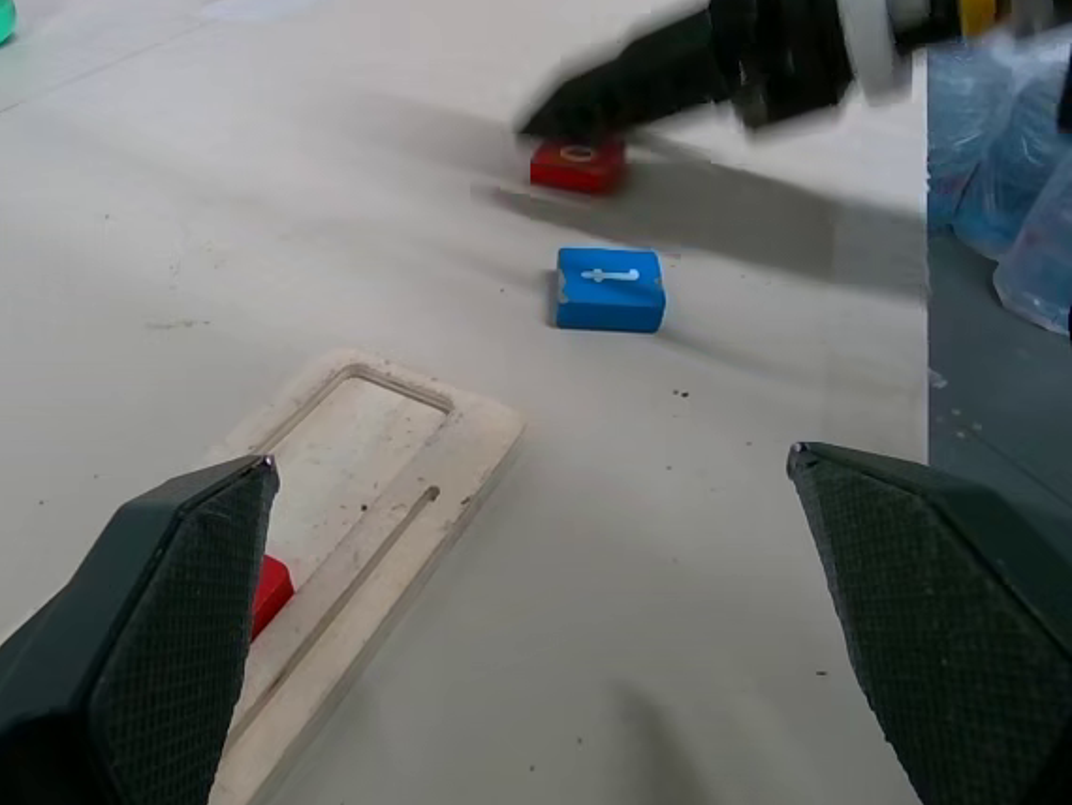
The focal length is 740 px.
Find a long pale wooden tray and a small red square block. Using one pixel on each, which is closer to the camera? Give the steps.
Long pale wooden tray: at (388, 454), depth ≈ 18.0 cm
Small red square block: at (589, 170), depth ≈ 27.2 cm
Compare the depths: 18.0 < 27.2
Answer: long pale wooden tray
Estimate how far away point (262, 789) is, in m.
0.123
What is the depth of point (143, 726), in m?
0.064
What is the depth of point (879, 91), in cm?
21.6
